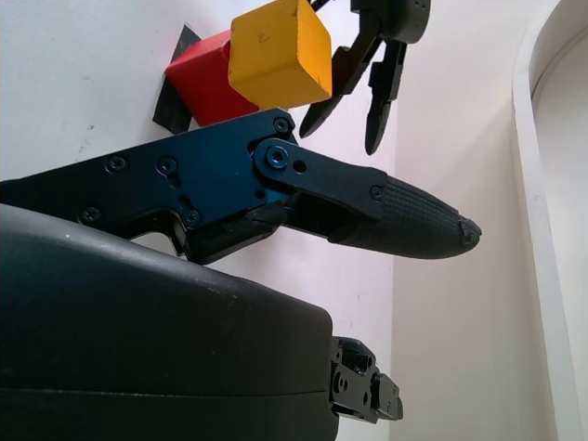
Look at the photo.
Q: closest to cam between the spot at x=474, y=424 and the spot at x=88, y=53?
A: the spot at x=88, y=53
Q: which of the spot at x=334, y=130 and the spot at x=95, y=134 does the camera see from farther away
A: the spot at x=334, y=130
Q: Where along the depth axis is the spot at x=183, y=76, counting from the camera?
A: 23.8 cm
Q: How much farther from the viewer is the spot at x=291, y=243 than the spot at x=87, y=188?
A: 31.2 cm
Q: What is the distance between the spot at x=88, y=53 and the spot at x=95, y=134, measured point to point?
A: 4.3 cm
Q: Distance of the spot at x=291, y=243 relative to the spot at x=183, y=76?
A: 20.2 cm
